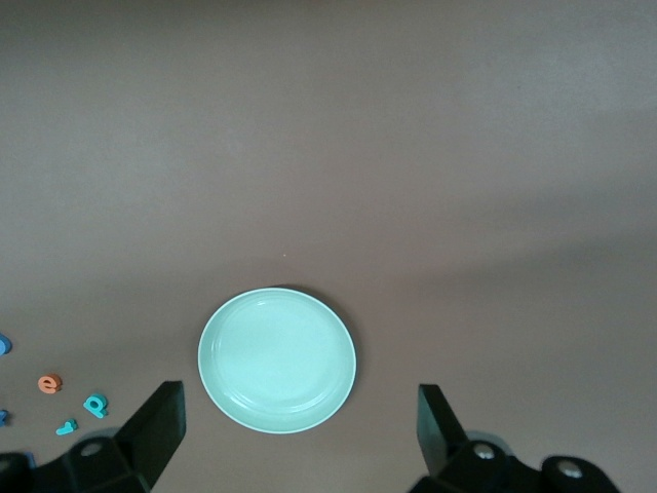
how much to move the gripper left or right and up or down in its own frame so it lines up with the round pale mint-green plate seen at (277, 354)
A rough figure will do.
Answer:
The gripper should go 2 inches to the left and 5 inches down.
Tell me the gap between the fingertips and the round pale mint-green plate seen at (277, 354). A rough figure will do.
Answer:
It's 14 inches.
